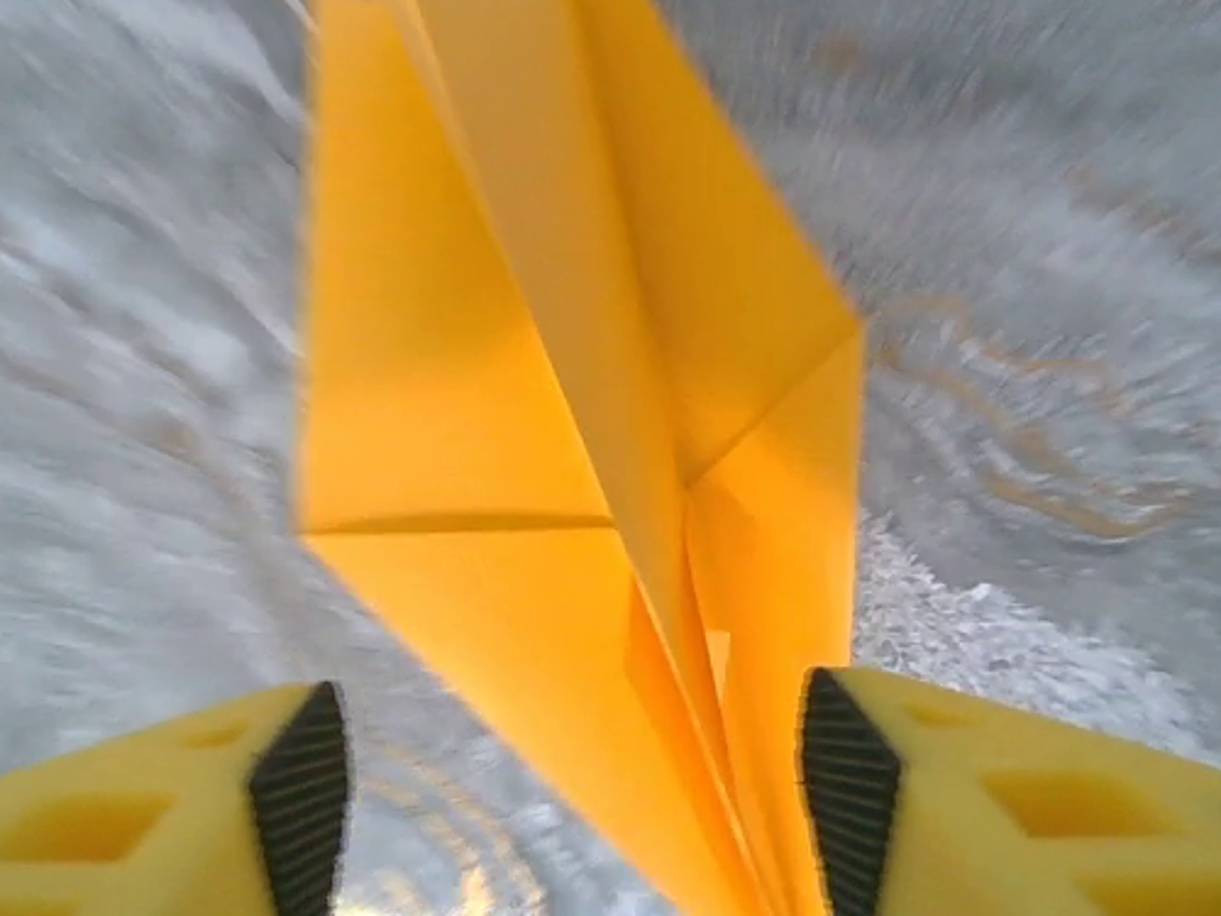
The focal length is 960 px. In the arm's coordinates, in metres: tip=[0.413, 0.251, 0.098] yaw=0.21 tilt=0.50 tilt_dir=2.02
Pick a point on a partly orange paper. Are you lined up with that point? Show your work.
Partly orange paper: at (682, 528)
Where the gripper would land: (622, 588)
Offset right in the image: about 0.010 m
Offset up in the image: about 0.010 m
Image right, in the arm's axes = (cos(yaw), sin(yaw)) = (cos(0.21), sin(0.21)) = (0.978, 0.208)
Image up, in the arm's axes = (-sin(yaw), cos(yaw)) = (-0.208, 0.978)
Move = offset right * image right + offset up * image up = 0.010 * (0.978, 0.208) + 0.010 * (-0.208, 0.978) = (0.008, 0.012) m
Target = tip + move = (0.413, 0.251) + (0.008, 0.012) = (0.421, 0.263) m
Length of the move = sqrt(0.008^2 + 0.012^2) = 0.014 m
Lined up (within 0.02 m)? 0.014 < 0.02, so yes
